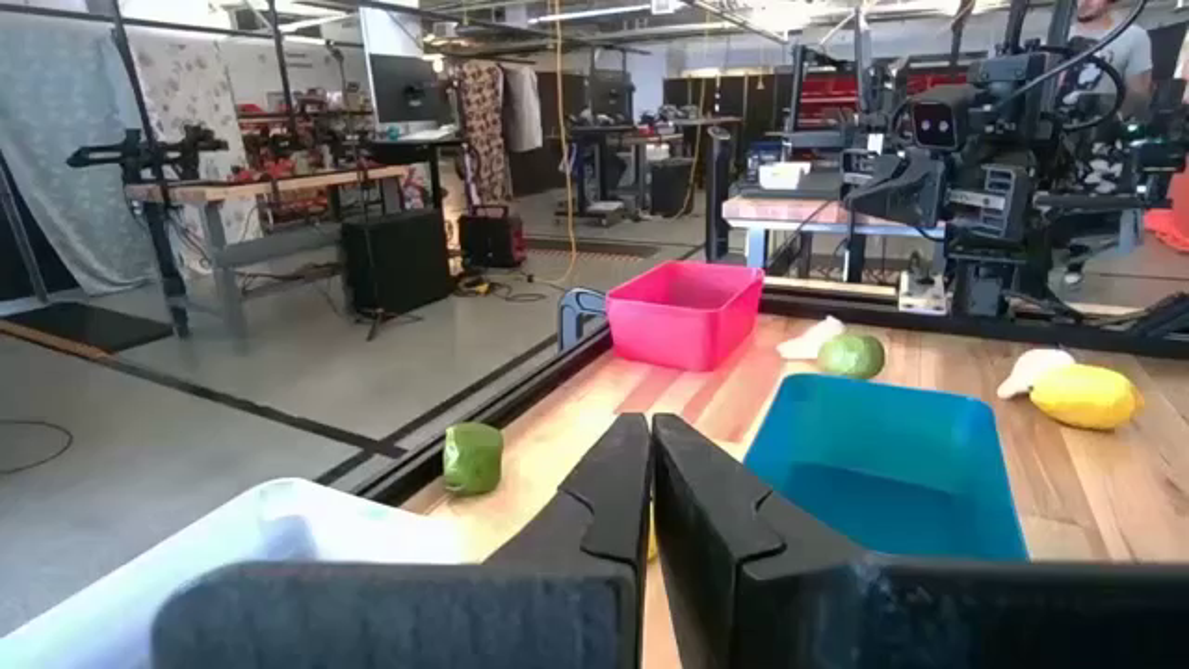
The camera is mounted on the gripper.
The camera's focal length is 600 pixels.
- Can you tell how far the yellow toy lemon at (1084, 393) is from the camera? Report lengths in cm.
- 45.8cm
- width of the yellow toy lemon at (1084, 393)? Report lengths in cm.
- 4.7cm
